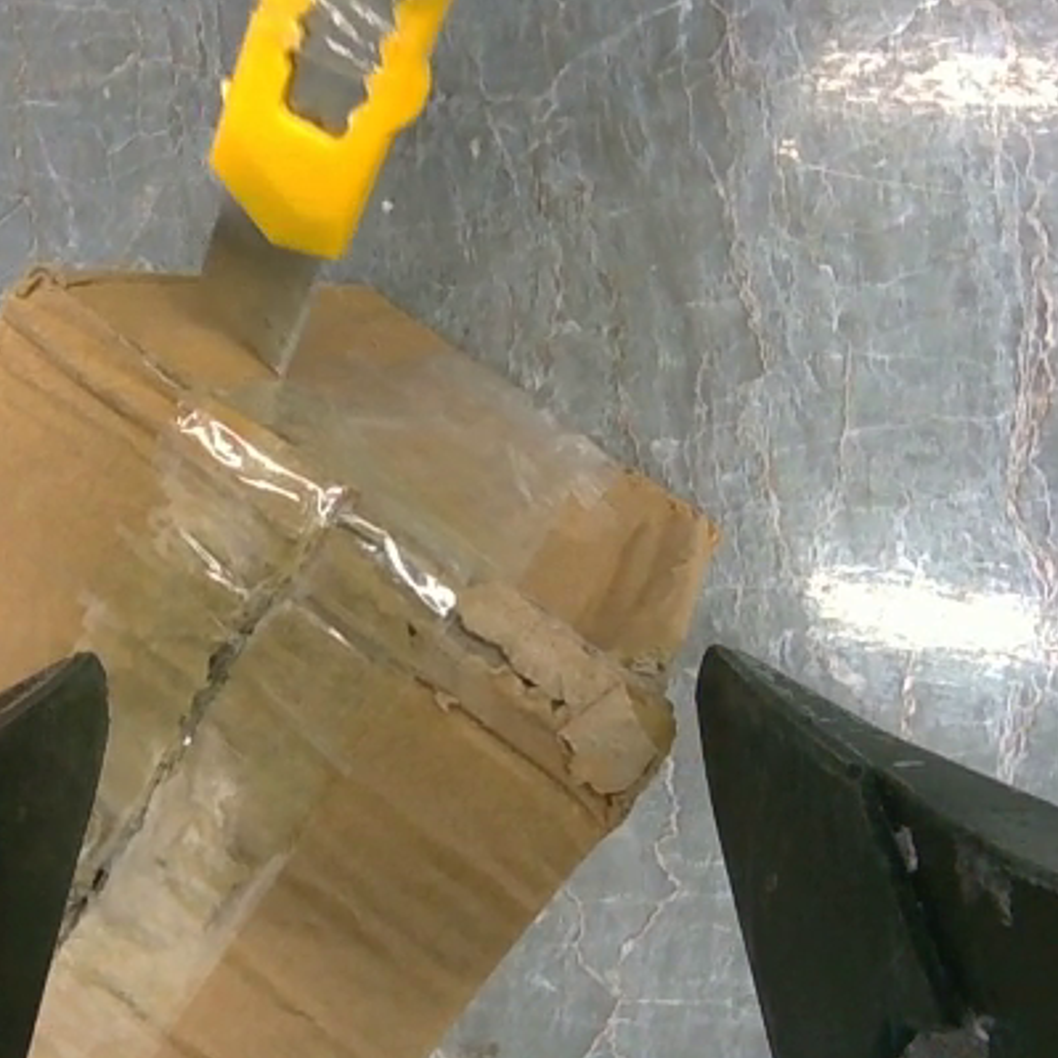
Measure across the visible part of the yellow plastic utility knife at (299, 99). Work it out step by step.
Real size ≈ 2.3 cm
Edge pixels: (233, 71), (394, 140)
Size in the image = √((394 - 233)² + (140 - 71)²) = 175 px
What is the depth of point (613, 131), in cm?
24.7
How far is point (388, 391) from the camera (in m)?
0.193
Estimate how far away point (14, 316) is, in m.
0.142
